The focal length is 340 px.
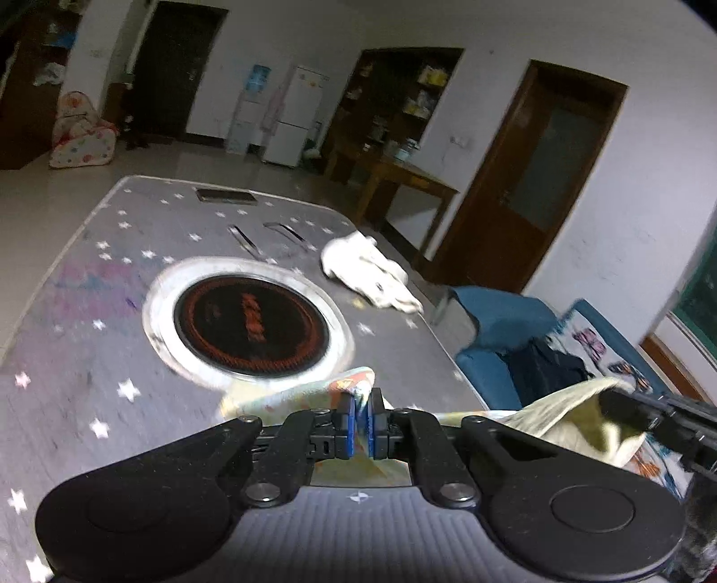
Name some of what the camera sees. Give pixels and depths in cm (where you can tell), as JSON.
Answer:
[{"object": "grey starred table", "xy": [80, 323], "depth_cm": 31.6}, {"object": "blue sofa", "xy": [506, 331], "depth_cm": 130.3}, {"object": "cream garment", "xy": [372, 274], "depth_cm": 66.7}, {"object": "pale yellow-green patterned garment", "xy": [569, 414]}]

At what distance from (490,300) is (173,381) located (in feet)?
4.142

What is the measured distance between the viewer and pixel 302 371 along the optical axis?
1.416ft

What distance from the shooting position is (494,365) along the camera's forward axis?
1.287 m

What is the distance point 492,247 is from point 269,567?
264.1 cm

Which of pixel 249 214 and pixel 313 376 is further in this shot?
pixel 249 214

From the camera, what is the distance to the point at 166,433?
0.902 ft

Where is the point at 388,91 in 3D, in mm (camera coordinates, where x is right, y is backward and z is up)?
(343, -3398, 2725)

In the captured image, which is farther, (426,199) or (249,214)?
(426,199)

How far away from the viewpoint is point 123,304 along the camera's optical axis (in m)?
0.377

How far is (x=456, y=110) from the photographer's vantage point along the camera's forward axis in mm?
2444

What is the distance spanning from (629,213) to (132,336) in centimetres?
210.1

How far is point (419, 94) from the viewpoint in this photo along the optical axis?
2.956 m

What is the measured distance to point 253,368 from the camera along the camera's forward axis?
15.77 inches

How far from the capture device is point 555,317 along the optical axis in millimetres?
1527

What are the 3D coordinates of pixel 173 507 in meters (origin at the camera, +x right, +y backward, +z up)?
(-0.036, -0.048, -0.037)

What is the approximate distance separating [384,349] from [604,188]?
1.824m

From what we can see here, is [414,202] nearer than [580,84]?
No
